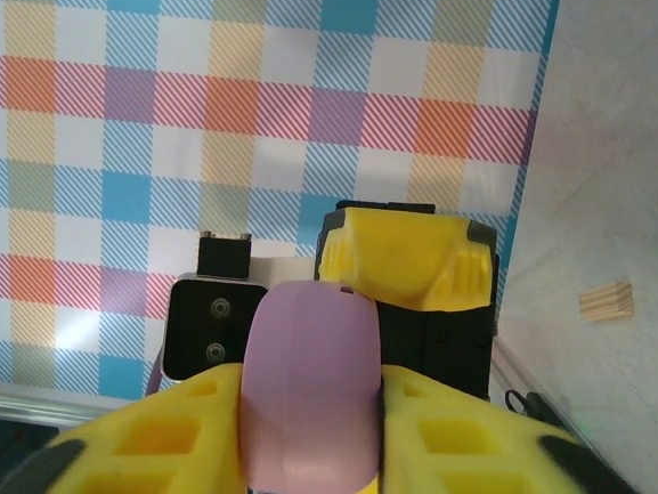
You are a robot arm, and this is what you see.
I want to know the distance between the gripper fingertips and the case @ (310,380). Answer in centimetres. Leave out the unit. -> 1.6
